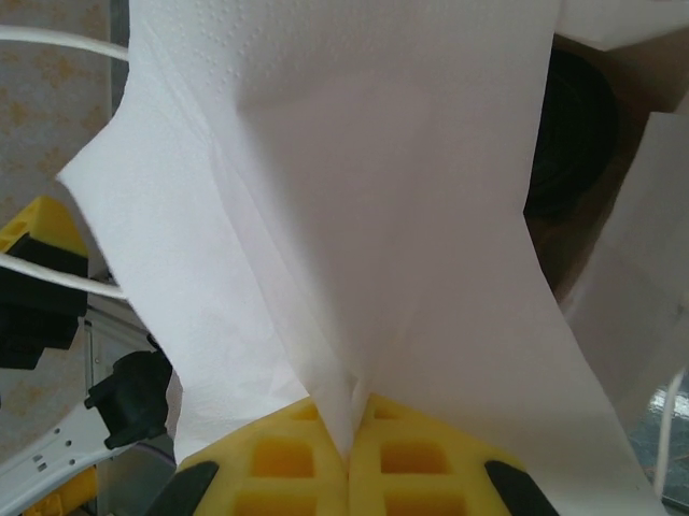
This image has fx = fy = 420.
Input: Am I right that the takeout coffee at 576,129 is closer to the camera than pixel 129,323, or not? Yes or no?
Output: Yes.
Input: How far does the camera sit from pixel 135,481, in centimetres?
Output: Looks like 69.5 cm.
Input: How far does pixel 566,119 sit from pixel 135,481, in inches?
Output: That's roughly 31.8 in.
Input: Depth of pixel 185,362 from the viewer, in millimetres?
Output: Maybe 142 mm.
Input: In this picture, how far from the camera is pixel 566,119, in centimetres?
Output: About 20.3 cm from the camera.
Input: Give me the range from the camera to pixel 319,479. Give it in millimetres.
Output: Its depth is about 59 mm.
